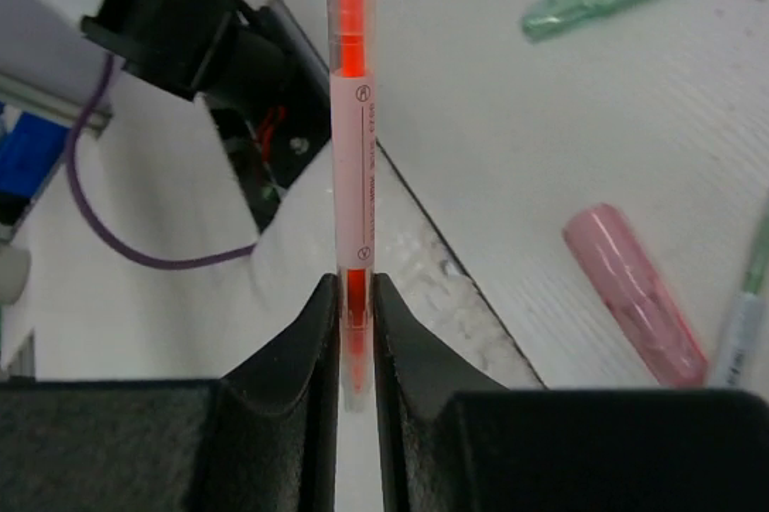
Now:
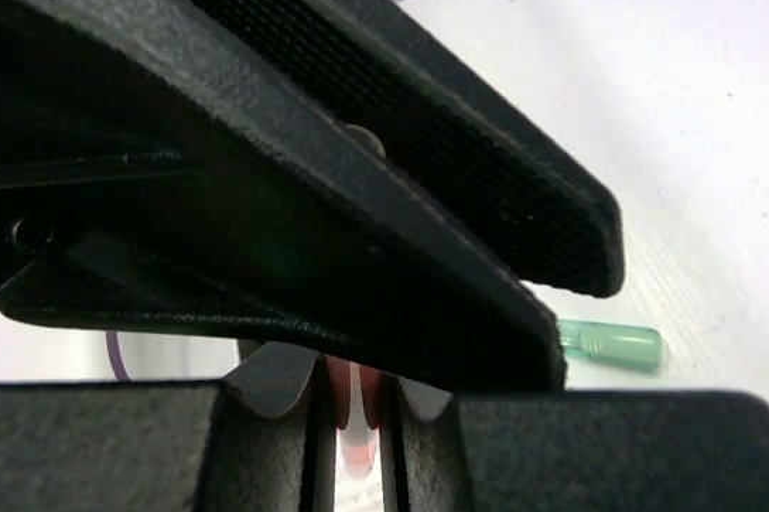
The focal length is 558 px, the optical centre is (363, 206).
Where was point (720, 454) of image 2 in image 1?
on the gripper
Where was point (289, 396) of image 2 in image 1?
on the gripper
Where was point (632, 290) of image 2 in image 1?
out of view
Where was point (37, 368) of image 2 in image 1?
[93, 330]
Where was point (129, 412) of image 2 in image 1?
on the gripper
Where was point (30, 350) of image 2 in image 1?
[84, 318]
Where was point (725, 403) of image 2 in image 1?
on the gripper
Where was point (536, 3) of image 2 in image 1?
out of view
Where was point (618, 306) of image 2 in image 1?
out of view
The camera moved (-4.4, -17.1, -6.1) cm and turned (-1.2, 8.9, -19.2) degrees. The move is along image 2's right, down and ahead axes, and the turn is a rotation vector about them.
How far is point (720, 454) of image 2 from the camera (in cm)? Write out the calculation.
Match in image 1: it moves with the camera, so can't triangulate
Depth by eye: about 3.1 cm
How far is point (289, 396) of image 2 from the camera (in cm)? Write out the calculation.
Match in image 1: it moves with the camera, so can't triangulate
Depth by eye: about 7.2 cm
